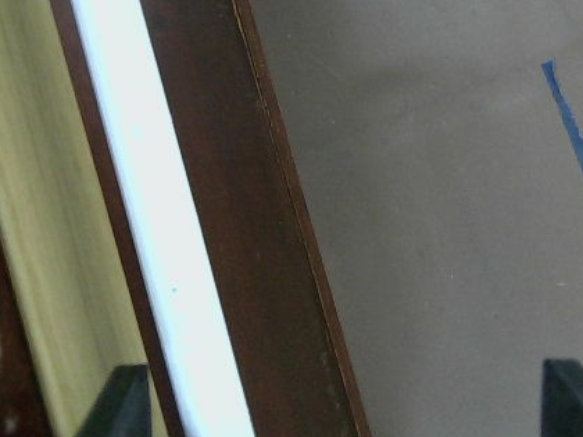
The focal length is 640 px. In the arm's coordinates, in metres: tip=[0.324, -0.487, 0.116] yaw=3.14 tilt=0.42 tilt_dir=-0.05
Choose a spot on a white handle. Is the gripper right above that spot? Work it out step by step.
White handle: pixel (146, 186)
Going straight down, the gripper lands at: (438, 266)
Offset right in the image ≈ -0.014 m
Offset up in the image ≈ 0.056 m
Image right, in the arm's axes = (cos(yaw), sin(yaw)) = (cos(3.14), sin(3.14)) = (-1.000, 0.002)
Image up, in the arm's axes = (-sin(yaw), cos(yaw)) = (-0.002, -1.000)
Move = offset right × image right + offset up × image up = -0.014 × (-1.000, 0.002) + 0.056 × (-0.002, -1.000) = (0.014, -0.056) m
New position = tip + move = (0.324, -0.487) + (0.014, -0.056) = (0.338, -0.543) m
Length of the move = √(0.014² + (-0.056)²) = 0.058 m
Lined up (within 0.02 m)? 0.058 ≥ 0.02, so no
